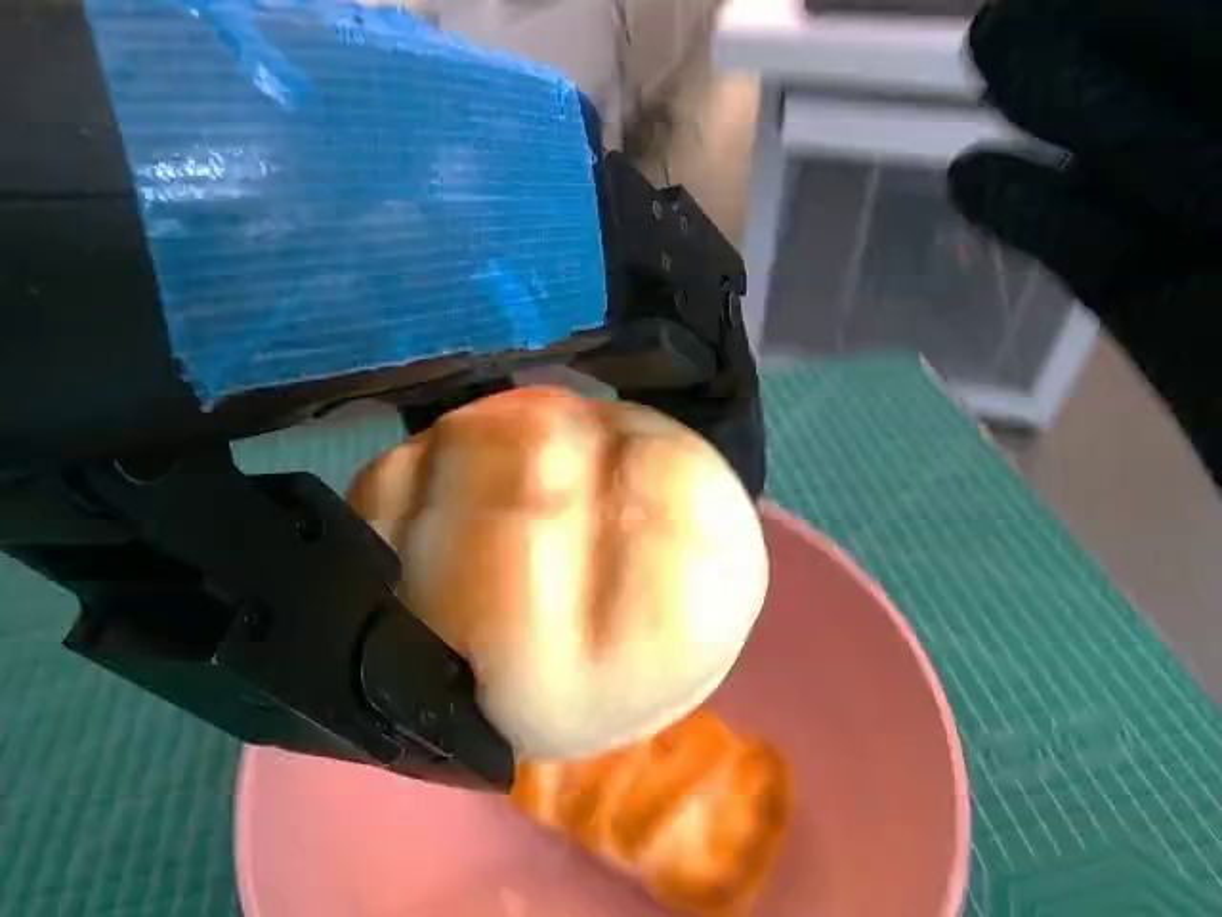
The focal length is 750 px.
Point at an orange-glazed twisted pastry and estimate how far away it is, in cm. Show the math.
Pixel: (671, 812)
Edges: (618, 868), (708, 711)
Apparent size = √((708 - 618)² + (868 - 711)²) = 181 px
Actual size ≈ 5.4 cm
Distance = focal length × actual size / apparent size = 750 × 5.4 / 181 = 22.4 cm
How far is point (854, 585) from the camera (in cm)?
24.3
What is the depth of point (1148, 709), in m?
0.303
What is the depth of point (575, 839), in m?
0.236
